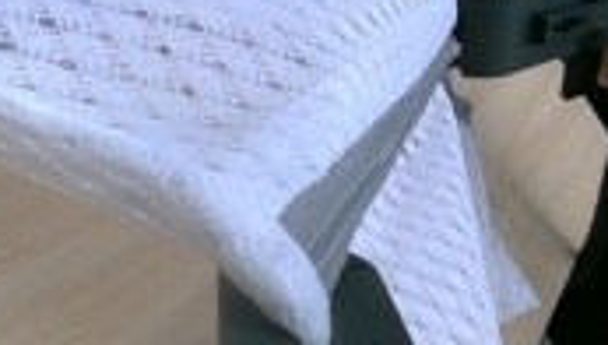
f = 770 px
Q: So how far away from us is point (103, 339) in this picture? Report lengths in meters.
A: It's about 0.190 m away.
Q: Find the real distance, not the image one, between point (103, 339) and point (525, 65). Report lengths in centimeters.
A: About 13.7 cm apart.
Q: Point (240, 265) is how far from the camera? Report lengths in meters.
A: Depth: 0.090 m.
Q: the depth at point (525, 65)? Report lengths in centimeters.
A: Somewhere near 22.3 cm.
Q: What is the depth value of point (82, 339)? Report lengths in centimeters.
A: It's about 18.5 cm away.
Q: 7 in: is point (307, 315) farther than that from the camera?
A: no
